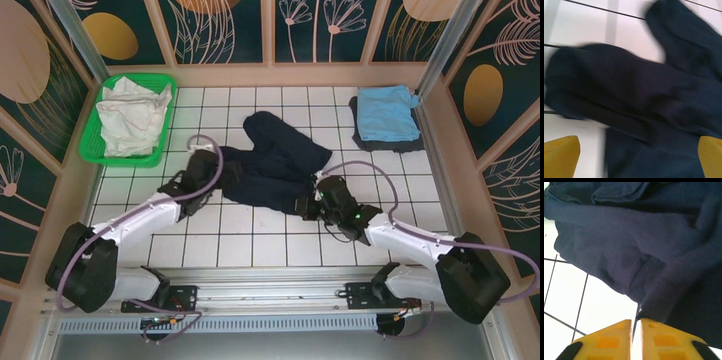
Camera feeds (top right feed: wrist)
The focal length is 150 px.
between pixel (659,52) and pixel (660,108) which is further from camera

pixel (659,52)

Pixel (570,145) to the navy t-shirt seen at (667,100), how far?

17.5 cm

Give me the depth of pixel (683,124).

22.5 cm

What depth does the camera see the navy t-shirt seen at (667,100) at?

23.2 cm

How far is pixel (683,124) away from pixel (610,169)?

12.4 cm

